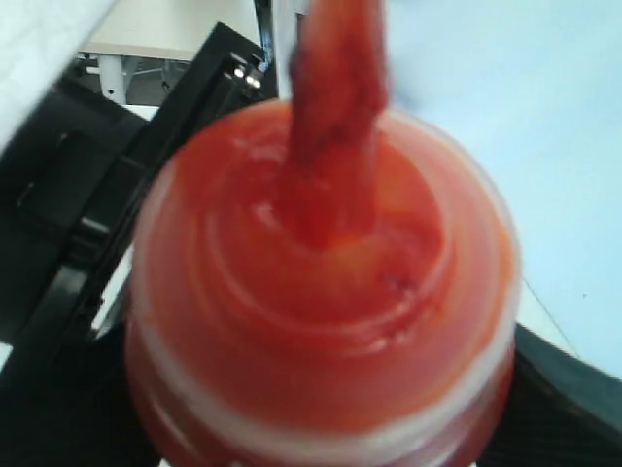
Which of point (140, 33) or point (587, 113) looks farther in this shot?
point (140, 33)

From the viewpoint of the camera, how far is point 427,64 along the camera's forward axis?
2.667 feet

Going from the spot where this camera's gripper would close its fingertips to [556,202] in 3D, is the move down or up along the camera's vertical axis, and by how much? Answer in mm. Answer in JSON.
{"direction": "up", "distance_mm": 47}

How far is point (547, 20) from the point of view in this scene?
0.515m

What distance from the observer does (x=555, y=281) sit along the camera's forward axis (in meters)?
0.505

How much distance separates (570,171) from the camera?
48.2 centimetres

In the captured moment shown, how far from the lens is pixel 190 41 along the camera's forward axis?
1.146 meters

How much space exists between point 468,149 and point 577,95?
0.703 ft

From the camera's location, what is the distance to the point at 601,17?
1.433ft

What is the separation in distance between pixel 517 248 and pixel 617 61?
0.755 ft

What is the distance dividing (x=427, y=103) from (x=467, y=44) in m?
0.145

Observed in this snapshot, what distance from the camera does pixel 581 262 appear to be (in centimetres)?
46.7

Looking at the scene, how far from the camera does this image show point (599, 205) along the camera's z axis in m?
0.444

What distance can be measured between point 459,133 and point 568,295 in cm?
30.2

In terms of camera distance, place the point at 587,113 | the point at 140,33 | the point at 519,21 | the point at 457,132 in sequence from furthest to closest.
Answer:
the point at 140,33, the point at 457,132, the point at 519,21, the point at 587,113

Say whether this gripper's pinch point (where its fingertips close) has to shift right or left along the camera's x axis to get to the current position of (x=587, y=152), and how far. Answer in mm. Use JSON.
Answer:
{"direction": "right", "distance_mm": 261}

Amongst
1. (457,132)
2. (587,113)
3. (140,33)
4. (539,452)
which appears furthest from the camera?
(140,33)

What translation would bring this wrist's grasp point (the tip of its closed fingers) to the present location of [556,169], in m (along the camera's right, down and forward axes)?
(0.254, -0.081, 0.382)

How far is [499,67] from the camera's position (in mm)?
607

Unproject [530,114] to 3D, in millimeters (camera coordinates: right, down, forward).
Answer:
(248, -114, 546)

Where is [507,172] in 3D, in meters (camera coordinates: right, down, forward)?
(0.242, -0.052, 0.590)

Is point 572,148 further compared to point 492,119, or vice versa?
point 492,119

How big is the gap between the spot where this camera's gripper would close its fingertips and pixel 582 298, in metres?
0.435

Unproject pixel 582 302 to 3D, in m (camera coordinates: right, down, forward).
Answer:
(0.262, 0.084, 0.466)

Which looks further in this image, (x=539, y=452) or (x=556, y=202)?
(x=556, y=202)

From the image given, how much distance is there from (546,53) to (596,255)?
0.724 ft

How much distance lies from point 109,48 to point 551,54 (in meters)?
0.931
